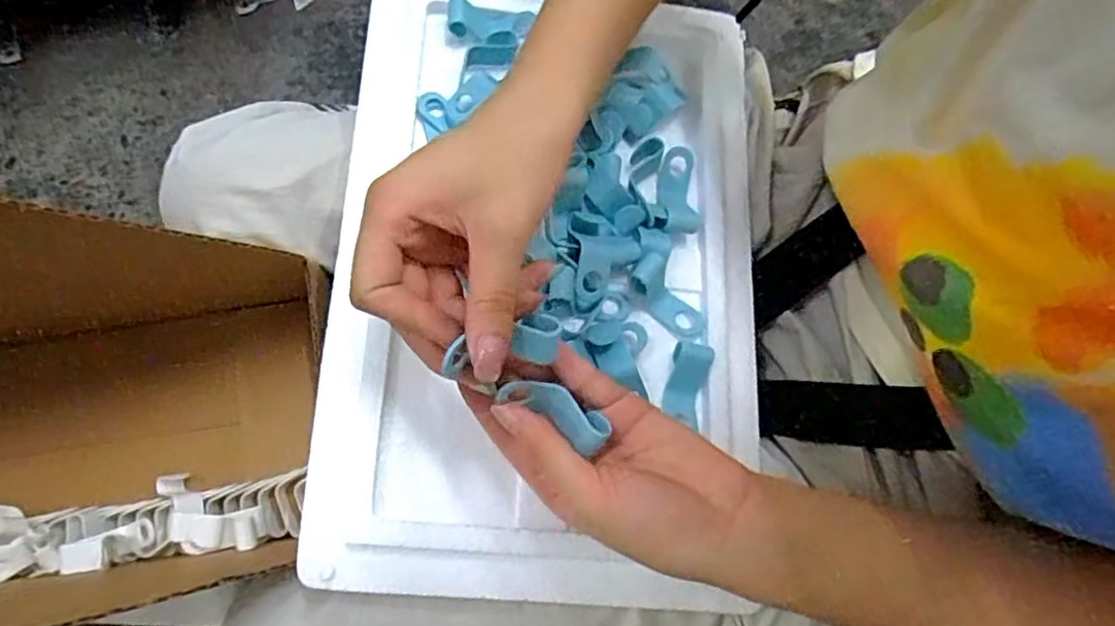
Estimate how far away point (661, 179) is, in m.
0.357
